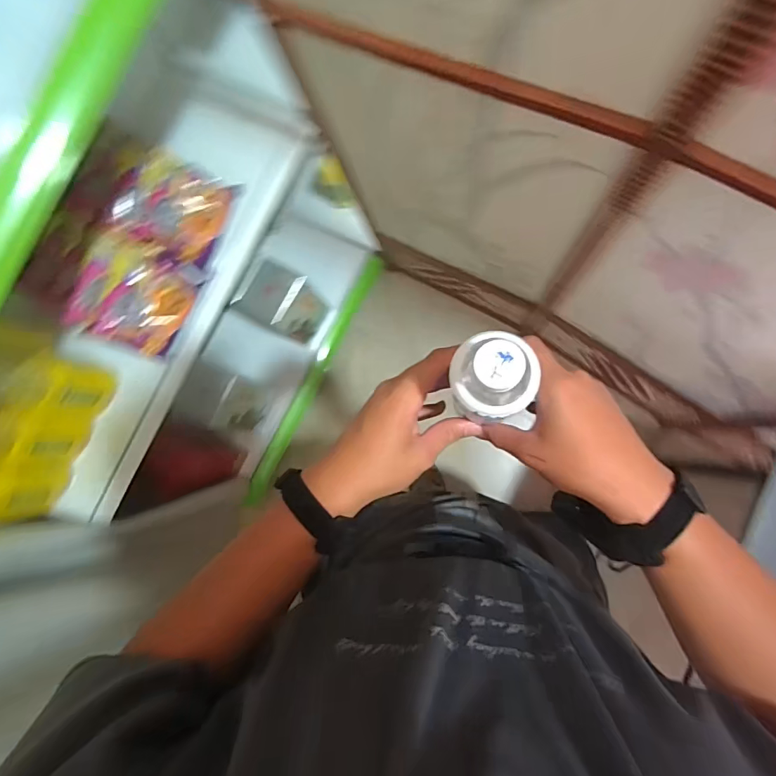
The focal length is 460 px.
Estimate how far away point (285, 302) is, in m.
1.167
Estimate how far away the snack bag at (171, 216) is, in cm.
80.5
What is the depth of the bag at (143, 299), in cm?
79.8
